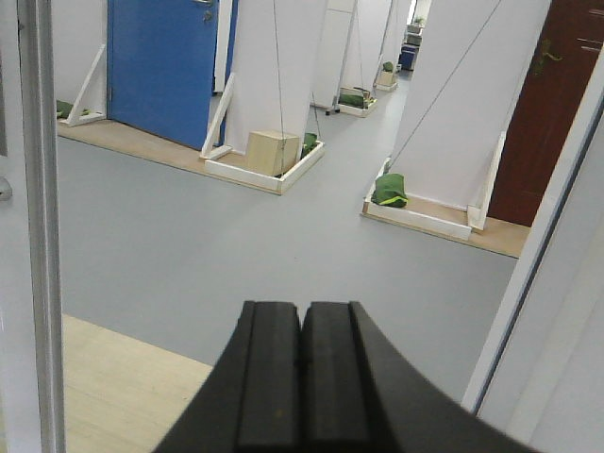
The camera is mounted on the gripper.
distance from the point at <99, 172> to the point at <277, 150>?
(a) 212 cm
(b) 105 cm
b
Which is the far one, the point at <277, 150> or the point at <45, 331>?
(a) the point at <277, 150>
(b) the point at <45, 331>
a
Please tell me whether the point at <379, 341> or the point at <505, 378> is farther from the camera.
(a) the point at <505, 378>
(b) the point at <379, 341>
a
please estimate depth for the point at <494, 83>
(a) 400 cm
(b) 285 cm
b
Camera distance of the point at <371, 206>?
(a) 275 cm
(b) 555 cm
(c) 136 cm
a
